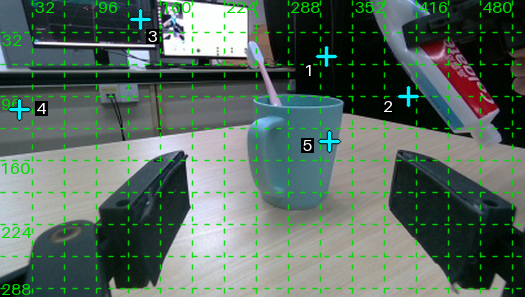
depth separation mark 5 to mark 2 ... 105.9 centimetres.
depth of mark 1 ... 151.7 centimetres.
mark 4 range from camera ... 110.2 centimetres.
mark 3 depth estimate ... 155.2 centimetres.
